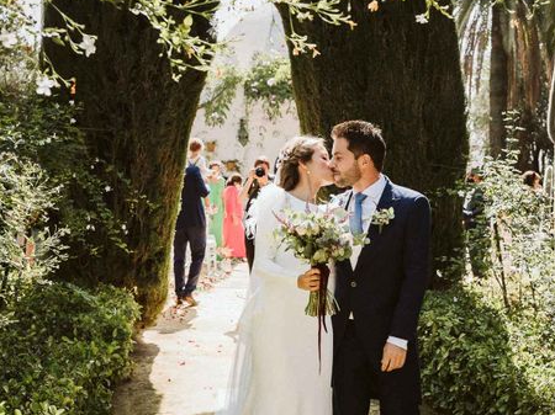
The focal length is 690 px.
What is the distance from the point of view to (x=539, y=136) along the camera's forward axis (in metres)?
28.1

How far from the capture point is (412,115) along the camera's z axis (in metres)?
6.82

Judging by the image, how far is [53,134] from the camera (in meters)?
5.92

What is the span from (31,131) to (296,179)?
2.46 metres

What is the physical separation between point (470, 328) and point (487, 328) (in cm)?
15

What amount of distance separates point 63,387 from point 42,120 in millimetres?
2774

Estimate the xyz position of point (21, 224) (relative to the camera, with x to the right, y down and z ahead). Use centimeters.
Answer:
(-172, 12, 474)

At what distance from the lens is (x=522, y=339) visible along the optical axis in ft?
16.8

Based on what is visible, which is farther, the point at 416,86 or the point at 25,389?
the point at 416,86

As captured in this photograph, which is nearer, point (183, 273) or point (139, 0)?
point (139, 0)

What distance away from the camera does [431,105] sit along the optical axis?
6.88 metres

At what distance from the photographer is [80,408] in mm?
4079

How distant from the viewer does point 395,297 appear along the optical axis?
3.73 metres

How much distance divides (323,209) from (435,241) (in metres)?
3.27

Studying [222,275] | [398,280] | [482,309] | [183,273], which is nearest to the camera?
[398,280]

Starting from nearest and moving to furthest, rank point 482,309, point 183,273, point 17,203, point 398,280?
point 398,280 → point 17,203 → point 482,309 → point 183,273

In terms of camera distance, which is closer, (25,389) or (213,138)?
(25,389)

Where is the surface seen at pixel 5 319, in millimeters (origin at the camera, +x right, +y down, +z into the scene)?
(-1746, 724, 4499)

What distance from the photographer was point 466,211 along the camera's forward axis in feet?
42.7

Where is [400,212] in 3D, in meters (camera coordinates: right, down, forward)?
(0.67, 0.03, 3.73)

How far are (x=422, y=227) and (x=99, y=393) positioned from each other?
2.52m

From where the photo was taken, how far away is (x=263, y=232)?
392 centimetres

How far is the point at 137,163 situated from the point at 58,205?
4.35 feet
